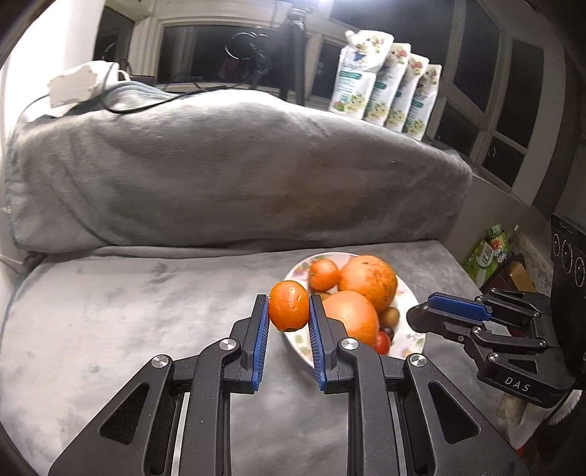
Can you see the small orange? Reply YES or NO.
Answer:
YES
what is distance of point (395, 219) to the camera
Use a full sentence.
Answer:
From the lens, point (395, 219) is about 36.6 cm away.
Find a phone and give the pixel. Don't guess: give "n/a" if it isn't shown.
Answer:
n/a
